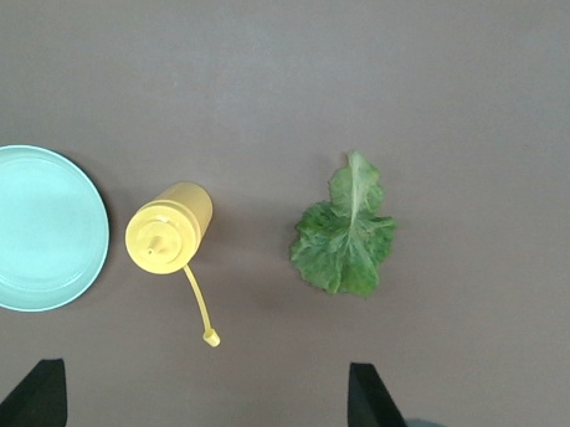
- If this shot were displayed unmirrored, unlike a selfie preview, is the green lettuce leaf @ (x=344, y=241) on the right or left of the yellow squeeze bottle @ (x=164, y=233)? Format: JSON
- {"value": "right"}
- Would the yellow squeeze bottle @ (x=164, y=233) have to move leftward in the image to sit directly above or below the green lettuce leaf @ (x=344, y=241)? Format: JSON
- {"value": "no"}
